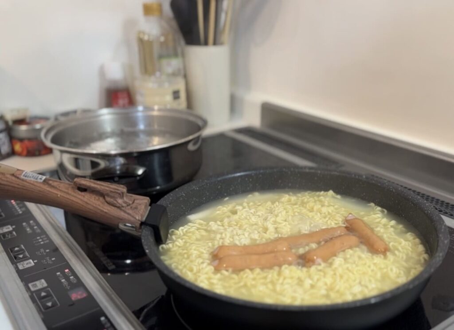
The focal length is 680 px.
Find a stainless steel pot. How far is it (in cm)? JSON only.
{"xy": [128, 147], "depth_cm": 94.6}
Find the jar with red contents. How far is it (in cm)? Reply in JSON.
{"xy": [29, 136], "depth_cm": 103.1}
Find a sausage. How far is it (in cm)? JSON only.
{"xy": [254, 261], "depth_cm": 70.7}
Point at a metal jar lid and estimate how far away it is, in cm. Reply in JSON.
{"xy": [29, 128], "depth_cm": 102.8}
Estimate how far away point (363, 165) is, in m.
0.968
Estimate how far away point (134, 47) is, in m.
1.165
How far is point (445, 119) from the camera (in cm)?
88.0
